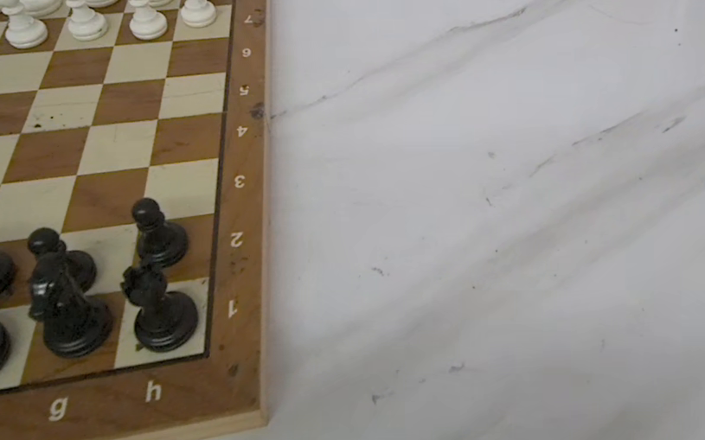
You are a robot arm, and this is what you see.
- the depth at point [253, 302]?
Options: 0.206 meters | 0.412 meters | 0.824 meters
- 0.206 meters
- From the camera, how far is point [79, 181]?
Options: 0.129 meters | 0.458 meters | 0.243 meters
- 0.243 meters
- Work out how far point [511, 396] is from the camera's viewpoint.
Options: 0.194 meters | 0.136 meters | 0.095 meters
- 0.194 meters
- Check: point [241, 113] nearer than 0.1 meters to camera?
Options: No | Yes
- No
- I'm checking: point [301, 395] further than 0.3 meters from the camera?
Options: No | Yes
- No
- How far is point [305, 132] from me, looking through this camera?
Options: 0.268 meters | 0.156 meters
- 0.268 meters
